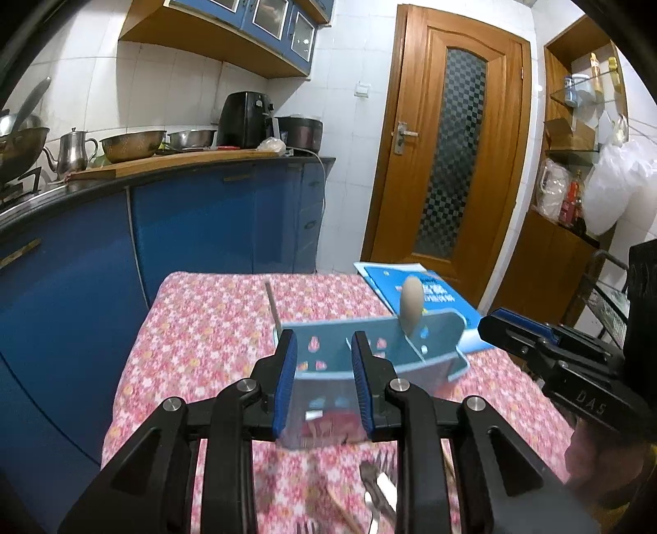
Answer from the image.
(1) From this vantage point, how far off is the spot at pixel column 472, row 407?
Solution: 0.063m.
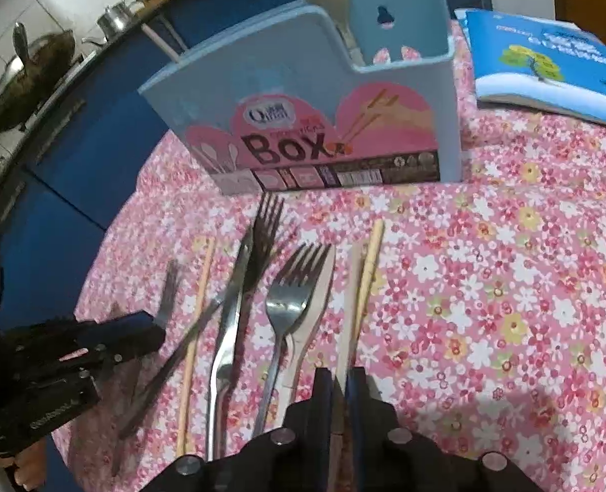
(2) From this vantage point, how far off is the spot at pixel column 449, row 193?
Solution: 0.155m.
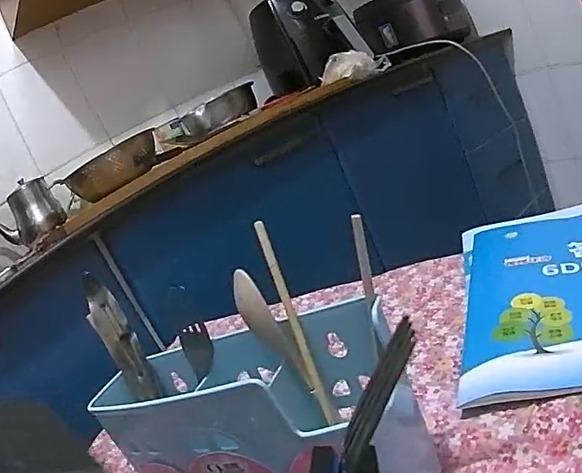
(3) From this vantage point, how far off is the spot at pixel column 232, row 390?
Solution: 0.228m.
